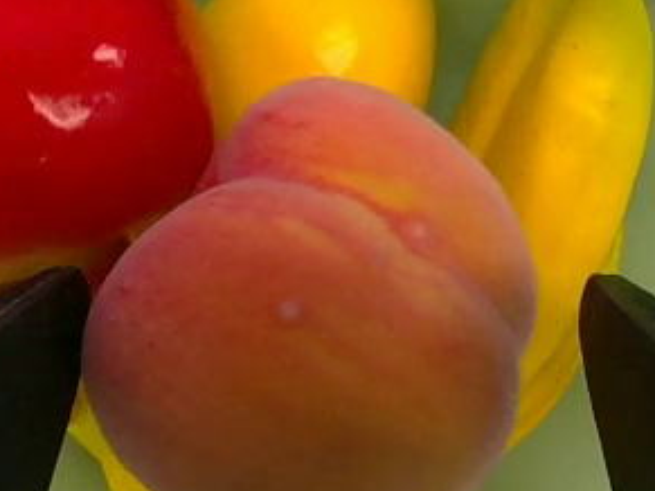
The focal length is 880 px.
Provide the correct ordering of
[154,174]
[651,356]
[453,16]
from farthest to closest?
[453,16] → [154,174] → [651,356]

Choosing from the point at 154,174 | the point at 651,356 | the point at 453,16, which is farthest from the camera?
the point at 453,16

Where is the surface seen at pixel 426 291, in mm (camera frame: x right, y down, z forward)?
(15, 7, 129)

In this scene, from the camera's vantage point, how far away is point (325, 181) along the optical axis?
0.134 metres

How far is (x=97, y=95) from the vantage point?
136 millimetres

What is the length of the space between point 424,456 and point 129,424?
44 mm

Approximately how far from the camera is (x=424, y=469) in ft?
0.432

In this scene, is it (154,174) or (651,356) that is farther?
(154,174)

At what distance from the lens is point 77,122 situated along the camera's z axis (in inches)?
5.32

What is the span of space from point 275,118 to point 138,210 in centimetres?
2.8

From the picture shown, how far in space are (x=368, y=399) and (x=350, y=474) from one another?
12 mm

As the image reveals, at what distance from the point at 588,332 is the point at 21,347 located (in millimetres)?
89

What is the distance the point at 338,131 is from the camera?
0.450 ft

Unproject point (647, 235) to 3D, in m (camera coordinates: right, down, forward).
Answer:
(0.081, -0.003, 0.219)

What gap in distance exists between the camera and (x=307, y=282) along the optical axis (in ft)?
0.410

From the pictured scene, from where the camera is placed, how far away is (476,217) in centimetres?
13.8

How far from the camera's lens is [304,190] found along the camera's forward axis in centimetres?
13.1

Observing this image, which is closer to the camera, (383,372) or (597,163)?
(383,372)

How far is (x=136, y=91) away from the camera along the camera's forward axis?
0.455ft

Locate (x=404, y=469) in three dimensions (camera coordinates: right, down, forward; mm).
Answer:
(11, 33, 130)

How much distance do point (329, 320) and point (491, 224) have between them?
33 millimetres
